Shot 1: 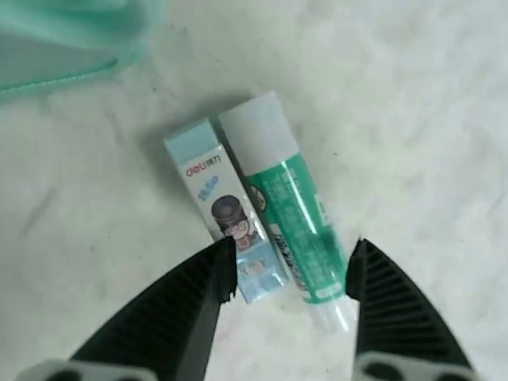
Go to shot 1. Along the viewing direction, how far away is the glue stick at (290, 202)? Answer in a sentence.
The glue stick at (290, 202) has a depth from the camera of 0.146 m.
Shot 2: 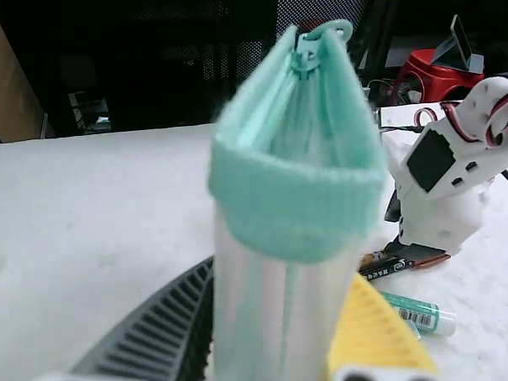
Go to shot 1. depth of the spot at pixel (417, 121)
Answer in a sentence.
Looking through the camera, the spot at pixel (417, 121) is about 0.160 m away.
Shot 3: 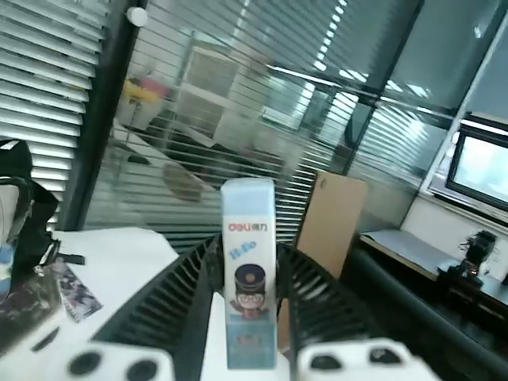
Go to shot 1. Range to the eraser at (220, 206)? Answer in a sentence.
The z-distance from the camera to the eraser at (220, 206) is 0.144 m.
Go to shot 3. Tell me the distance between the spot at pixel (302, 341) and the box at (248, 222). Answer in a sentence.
From the spot at pixel (302, 341) to the box at (248, 222) it is 0.048 m.
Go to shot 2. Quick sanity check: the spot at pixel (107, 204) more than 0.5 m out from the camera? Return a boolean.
false
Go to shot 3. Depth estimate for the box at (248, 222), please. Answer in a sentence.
Relative to the camera, the box at (248, 222) sits at a depth of 0.122 m.
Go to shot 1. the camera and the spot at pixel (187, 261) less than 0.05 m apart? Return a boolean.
false
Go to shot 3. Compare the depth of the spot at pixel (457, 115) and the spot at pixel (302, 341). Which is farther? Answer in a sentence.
Seen from the camera, of the spot at pixel (457, 115) and the spot at pixel (302, 341) the further one is the spot at pixel (457, 115).
